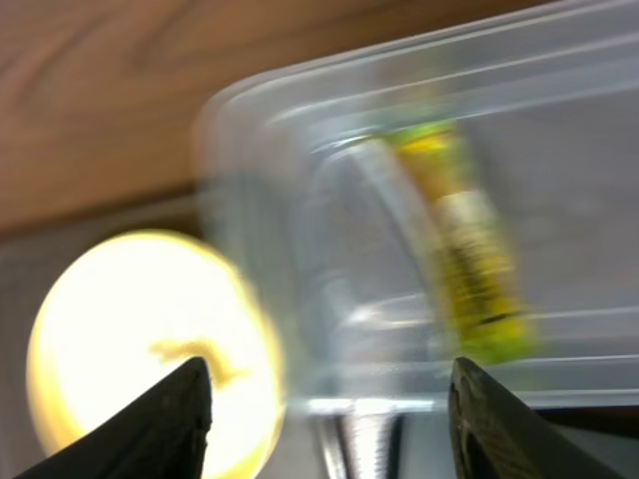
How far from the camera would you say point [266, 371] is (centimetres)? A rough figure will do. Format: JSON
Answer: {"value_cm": 28}
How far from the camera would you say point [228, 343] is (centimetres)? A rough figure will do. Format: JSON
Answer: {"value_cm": 28}
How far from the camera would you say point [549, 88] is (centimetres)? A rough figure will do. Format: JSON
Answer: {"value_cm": 23}
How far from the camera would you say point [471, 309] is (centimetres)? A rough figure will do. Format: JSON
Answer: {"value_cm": 25}
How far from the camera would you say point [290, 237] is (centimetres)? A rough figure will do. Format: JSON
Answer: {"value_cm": 27}
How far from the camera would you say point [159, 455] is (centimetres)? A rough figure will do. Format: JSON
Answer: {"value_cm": 7}
